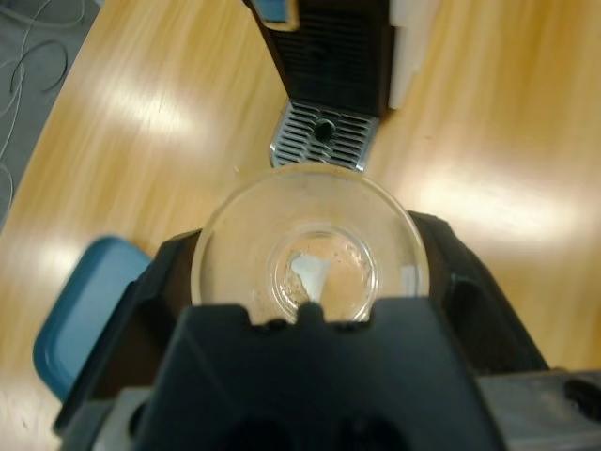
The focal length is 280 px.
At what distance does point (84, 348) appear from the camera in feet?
0.943

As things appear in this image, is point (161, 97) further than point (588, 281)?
Yes

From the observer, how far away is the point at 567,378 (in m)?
0.048

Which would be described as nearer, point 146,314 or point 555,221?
point 146,314

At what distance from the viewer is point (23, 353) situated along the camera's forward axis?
30.3 cm

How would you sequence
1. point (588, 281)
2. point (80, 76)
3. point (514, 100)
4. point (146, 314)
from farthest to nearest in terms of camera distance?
point (80, 76) → point (514, 100) → point (588, 281) → point (146, 314)

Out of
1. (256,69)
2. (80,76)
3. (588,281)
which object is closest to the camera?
(588,281)

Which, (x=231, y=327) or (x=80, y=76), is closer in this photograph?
(x=231, y=327)

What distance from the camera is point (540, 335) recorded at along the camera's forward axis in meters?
0.208

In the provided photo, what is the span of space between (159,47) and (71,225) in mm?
231

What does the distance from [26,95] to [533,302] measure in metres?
2.272

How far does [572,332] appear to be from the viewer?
20.4 centimetres

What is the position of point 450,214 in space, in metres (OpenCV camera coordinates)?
(0.120, -0.024, 0.234)

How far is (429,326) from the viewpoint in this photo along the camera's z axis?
5.2cm

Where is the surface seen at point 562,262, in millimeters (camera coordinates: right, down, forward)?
(197, 15, 212)

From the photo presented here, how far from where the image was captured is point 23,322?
30.9 cm

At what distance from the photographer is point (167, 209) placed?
0.292m

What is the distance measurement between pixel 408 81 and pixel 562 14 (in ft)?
0.531

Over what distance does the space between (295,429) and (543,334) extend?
0.250 m

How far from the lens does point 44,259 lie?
315 millimetres

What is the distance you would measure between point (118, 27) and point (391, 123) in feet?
1.208

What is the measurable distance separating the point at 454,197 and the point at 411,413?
23.2 cm

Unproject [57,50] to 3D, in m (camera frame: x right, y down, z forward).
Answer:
(-1.358, -1.054, 1.456)
